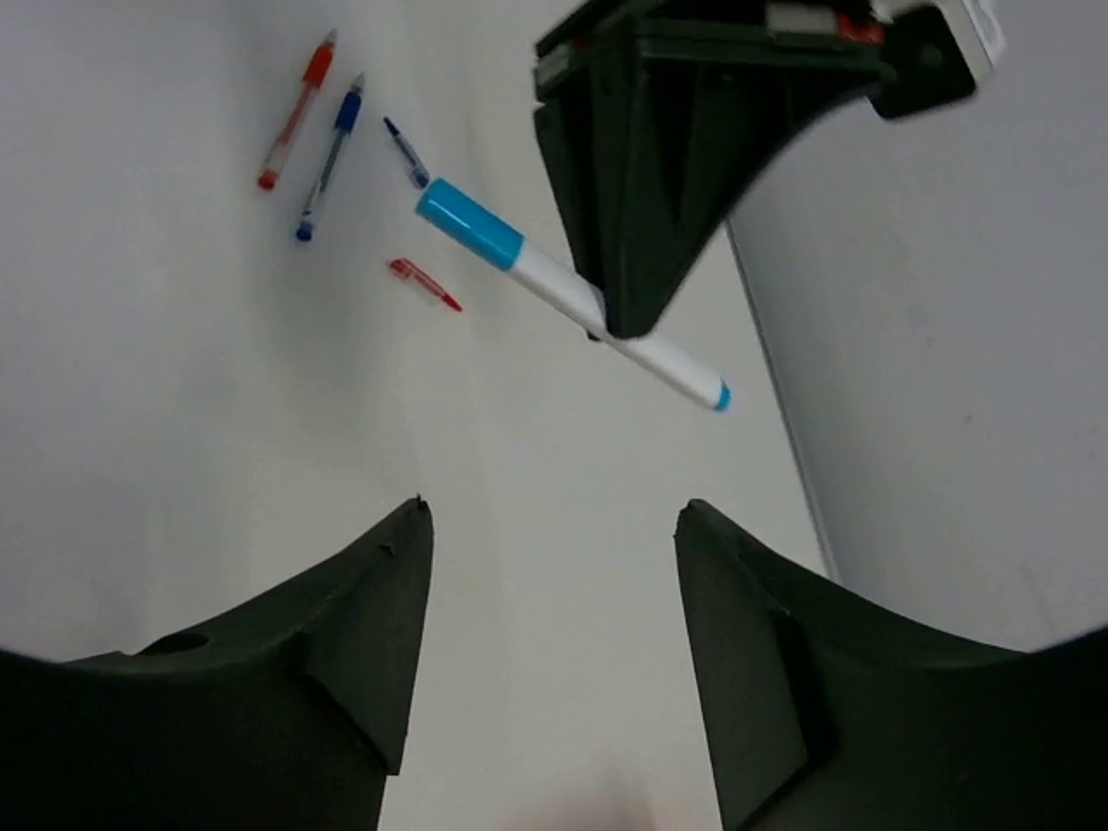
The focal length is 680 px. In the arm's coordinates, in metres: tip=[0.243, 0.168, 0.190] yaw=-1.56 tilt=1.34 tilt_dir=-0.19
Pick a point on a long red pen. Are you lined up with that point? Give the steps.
Long red pen: at (405, 269)
Spot straight below the gripper: (234, 621)
Error right in the image ≈ 0.059 m
Error up in the image ≈ 0.208 m
Image right, in the arm's axes = (cos(yaw), sin(yaw)) = (cos(-1.56), sin(-1.56)) = (0.011, -1.000)
Image up, in the arm's axes = (-sin(yaw), cos(yaw)) = (1.000, 0.011)
Move = error right × image right + error up × image up = 0.059 × (0.011, -1.000) + 0.208 × (1.000, 0.011) = (0.209, -0.057) m
Target = tip + move = (0.243, 0.168) + (0.209, -0.057) = (0.452, 0.111) m
Distance to move = √(0.209² + (-0.057)²) = 0.217 m
Lined up (within 0.02 m)? 0.217 ≥ 0.02, so no
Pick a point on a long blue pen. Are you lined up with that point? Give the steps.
Long blue pen: at (348, 113)
Spot straight below the gripper: (234, 621)
Error right in the image ≈ 0.009 m
Error up in the image ≈ 0.298 m
Image right, in the arm's axes = (cos(yaw), sin(yaw)) = (cos(-1.56), sin(-1.56)) = (0.011, -1.000)
Image up, in the arm's axes = (-sin(yaw), cos(yaw)) = (1.000, 0.011)
Move = error right × image right + error up × image up = 0.009 × (0.011, -1.000) + 0.298 × (1.000, 0.011) = (0.298, -0.006) m
Target = tip + move = (0.243, 0.168) + (0.298, -0.006) = (0.541, 0.162) m
Distance to move = √(0.298² + (-0.006)²) = 0.298 m
Lined up (within 0.02 m)? 0.298 ≥ 0.02, so no
